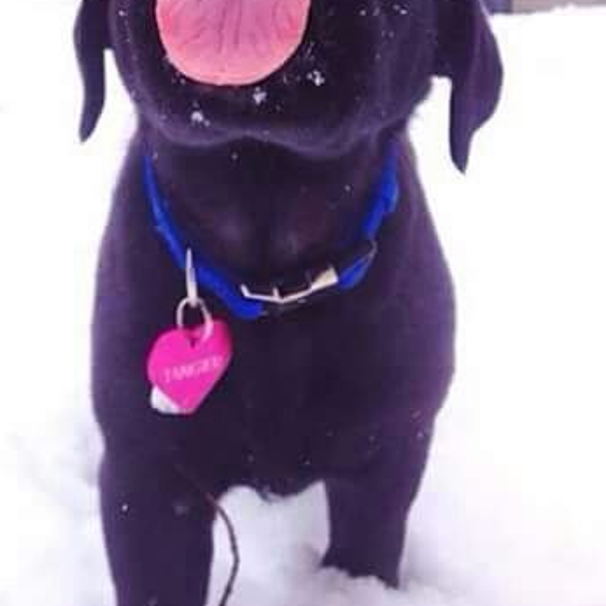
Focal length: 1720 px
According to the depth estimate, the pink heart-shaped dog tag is 605 mm from the camera.
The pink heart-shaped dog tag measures 26 mm across.
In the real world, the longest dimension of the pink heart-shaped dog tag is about 38 mm.
